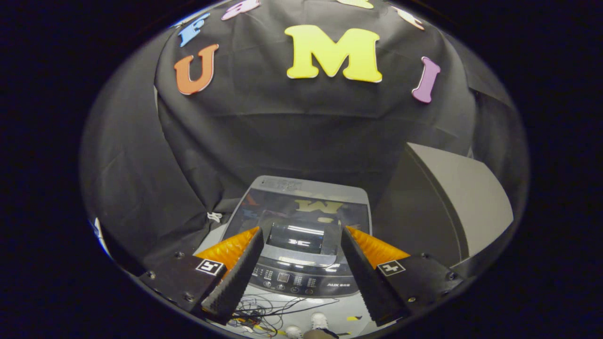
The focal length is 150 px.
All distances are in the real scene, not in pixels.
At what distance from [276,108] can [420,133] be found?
47.2 cm

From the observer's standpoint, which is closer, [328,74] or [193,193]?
[328,74]

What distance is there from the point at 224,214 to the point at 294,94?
2.093ft

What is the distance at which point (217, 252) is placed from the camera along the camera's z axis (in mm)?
84

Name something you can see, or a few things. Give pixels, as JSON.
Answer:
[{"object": "washing machine", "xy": [301, 221]}]

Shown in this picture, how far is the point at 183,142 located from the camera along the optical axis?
431mm

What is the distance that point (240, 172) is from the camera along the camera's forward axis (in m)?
0.526

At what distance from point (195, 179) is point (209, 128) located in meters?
0.314

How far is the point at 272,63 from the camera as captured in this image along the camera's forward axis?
272 millimetres

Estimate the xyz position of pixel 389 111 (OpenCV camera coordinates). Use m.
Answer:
(0.244, -0.202, 0.358)

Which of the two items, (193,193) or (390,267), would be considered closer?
(390,267)

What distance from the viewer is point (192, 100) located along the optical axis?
1.061 ft

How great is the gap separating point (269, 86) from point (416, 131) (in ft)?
1.563

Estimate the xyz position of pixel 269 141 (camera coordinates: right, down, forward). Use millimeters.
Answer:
(-109, -106, 440)

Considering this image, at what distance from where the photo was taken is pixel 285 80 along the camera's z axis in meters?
0.311

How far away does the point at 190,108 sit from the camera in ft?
1.116

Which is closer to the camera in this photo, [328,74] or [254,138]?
[328,74]

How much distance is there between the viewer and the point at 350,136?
16.67 inches
